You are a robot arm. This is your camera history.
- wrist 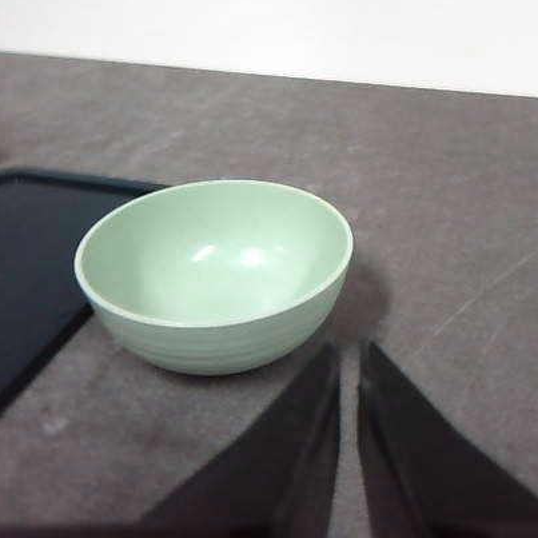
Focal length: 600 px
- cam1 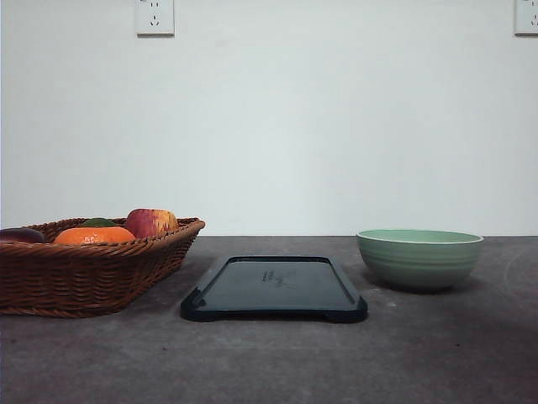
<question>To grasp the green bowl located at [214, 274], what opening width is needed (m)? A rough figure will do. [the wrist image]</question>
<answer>0.12</answer>
